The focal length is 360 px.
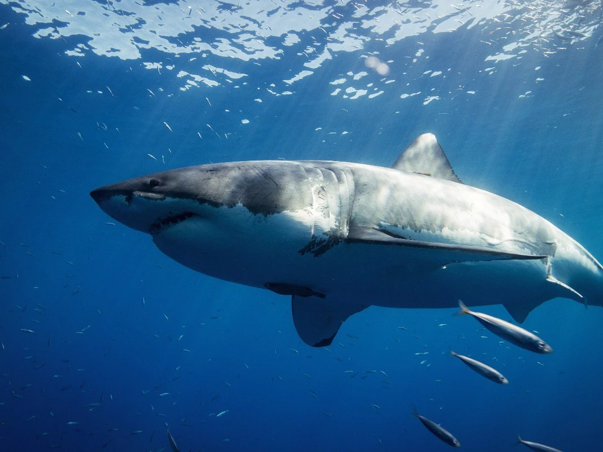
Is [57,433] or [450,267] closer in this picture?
[450,267]

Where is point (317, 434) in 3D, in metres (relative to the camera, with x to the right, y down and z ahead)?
(2.10, 26.24, 45.24)

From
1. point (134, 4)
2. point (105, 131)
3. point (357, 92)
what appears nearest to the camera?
point (134, 4)

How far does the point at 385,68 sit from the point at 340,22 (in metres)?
3.57

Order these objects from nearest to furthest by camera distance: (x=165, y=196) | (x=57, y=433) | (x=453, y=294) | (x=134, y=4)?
(x=165, y=196) → (x=453, y=294) → (x=134, y=4) → (x=57, y=433)

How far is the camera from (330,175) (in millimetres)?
2833

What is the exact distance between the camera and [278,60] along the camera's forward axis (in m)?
16.2

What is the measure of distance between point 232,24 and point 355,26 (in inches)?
191

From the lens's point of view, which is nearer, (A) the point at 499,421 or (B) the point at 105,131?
(B) the point at 105,131

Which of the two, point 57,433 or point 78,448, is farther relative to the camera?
point 57,433

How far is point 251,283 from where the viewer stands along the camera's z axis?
2.89 m

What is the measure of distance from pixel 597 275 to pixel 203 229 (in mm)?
5284

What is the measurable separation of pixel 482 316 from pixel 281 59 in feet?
50.1

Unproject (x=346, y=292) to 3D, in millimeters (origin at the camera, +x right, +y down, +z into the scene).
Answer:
(415, 619, 3310)

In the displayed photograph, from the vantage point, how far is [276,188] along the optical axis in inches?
95.8

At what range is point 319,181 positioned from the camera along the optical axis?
8.82 ft

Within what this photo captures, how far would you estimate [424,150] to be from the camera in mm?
4294

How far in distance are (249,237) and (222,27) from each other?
14.9 meters

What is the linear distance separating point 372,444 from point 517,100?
35.9 m

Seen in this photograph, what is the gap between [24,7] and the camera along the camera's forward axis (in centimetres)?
1378

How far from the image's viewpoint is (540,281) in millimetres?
3921

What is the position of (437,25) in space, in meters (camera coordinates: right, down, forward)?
(5.39, -7.94, 13.99)

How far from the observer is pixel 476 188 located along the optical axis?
4169 mm
